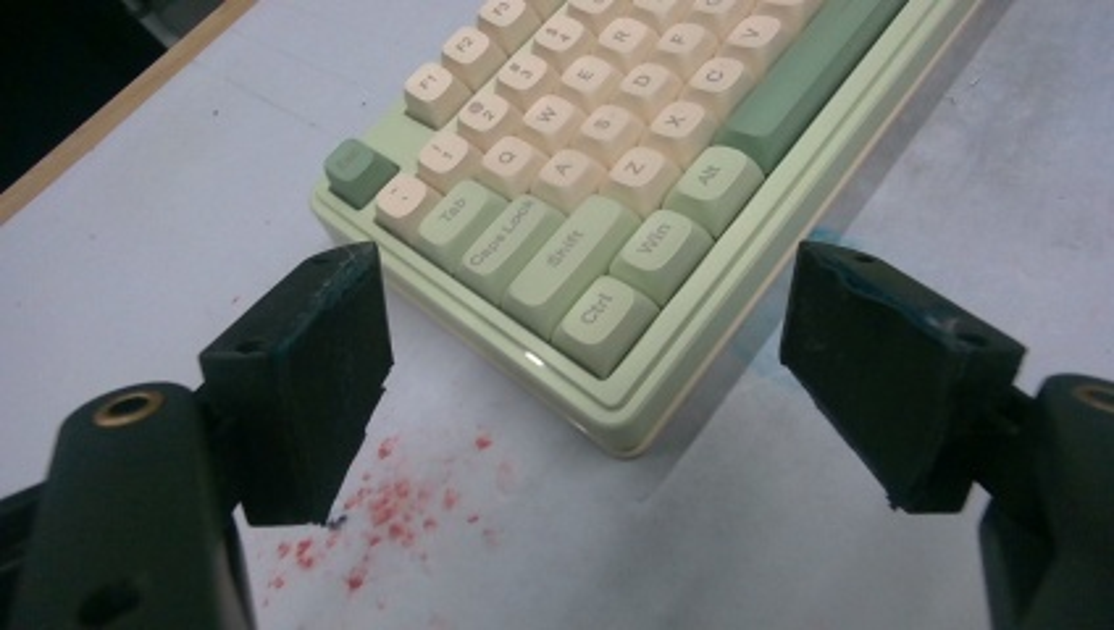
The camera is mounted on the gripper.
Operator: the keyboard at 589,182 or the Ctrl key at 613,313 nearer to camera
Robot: The Ctrl key is the nearer one.
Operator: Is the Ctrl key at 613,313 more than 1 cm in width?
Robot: Yes
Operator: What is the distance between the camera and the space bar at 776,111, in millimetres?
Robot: 151 mm or so.
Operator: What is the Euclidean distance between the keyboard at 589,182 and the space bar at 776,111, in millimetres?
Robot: The distance is about 53 mm.
